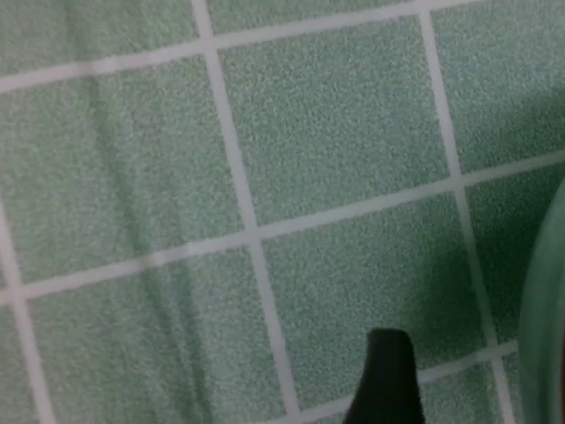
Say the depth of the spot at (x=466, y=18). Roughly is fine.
Approximately 13 cm.
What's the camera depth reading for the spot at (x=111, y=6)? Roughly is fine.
The depth is 12 cm.
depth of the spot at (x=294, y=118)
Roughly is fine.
The spot at (x=294, y=118) sits about 12 cm away.
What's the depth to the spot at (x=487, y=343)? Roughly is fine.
Looks like 13 cm.
